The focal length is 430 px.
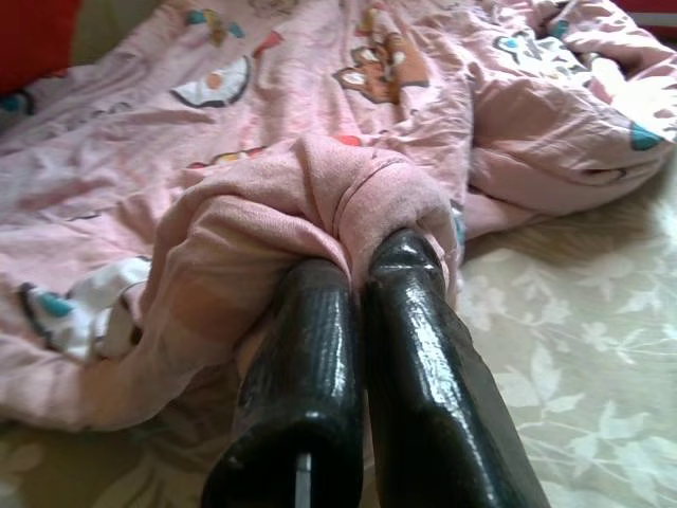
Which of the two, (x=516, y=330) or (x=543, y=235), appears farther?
(x=543, y=235)

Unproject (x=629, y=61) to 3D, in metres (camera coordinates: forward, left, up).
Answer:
(0.628, -0.437, 0.278)

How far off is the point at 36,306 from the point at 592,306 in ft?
1.578

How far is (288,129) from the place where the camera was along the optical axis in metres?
0.552

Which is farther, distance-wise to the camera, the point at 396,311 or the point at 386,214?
the point at 386,214

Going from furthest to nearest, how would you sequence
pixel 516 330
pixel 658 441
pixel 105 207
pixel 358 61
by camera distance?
1. pixel 358 61
2. pixel 105 207
3. pixel 516 330
4. pixel 658 441

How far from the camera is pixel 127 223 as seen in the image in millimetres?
427

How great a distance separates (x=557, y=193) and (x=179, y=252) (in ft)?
1.403

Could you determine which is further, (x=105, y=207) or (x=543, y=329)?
(x=105, y=207)

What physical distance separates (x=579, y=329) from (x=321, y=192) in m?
0.365

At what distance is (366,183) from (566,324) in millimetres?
357

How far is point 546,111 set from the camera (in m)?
0.427

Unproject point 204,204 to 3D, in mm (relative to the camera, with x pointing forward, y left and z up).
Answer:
(108, 34, 11)

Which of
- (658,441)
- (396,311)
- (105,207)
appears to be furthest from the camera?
(105,207)

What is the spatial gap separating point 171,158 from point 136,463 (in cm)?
36.2

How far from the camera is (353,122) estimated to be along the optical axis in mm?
594

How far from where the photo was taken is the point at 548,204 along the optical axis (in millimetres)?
443

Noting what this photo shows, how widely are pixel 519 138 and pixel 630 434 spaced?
0.285 metres

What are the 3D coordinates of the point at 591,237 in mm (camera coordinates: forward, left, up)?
(451, -273, 11)

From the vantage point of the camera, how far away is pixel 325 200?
0.326ft

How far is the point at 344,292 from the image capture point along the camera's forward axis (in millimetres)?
71

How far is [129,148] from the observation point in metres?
0.533

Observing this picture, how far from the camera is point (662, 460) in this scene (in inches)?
11.87
